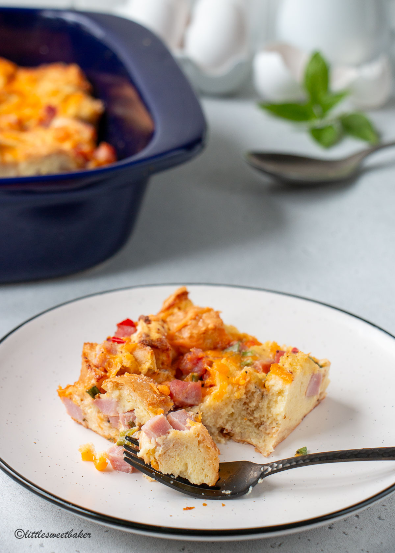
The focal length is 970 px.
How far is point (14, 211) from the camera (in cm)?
53.1
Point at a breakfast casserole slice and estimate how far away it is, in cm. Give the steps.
Location: (191, 384)
Edge pixels: (60, 388), (326, 388)
Span in the image = 326 - 60 = 266 px
Actual span ≈ 11.5 cm
Distance from the camera = focal length × actual span / span in the image = 970 × 11.5 / 266 = 41.9 cm
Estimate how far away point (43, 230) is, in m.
0.552
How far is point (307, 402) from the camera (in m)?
0.428
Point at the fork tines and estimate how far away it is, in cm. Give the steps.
Location: (156, 474)
Edge pixels: (123, 450), (204, 494)
Span in the image = √((204 - 123)² + (494 - 450)²) = 92 px
Actual span ≈ 3.7 cm
Distance from the camera = focal length × actual span / span in the image = 970 × 3.7 / 92 = 39.0 cm
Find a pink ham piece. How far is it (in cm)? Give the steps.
Location: (185, 393)
Edge pixels: (170, 390), (200, 396)
Span in the image = √((200 - 170)² + (396 - 390)²) = 31 px
Actual span ≈ 1.3 cm
Distance from the camera = focal length × actual span / span in the image = 970 × 1.3 / 31 = 40.7 cm
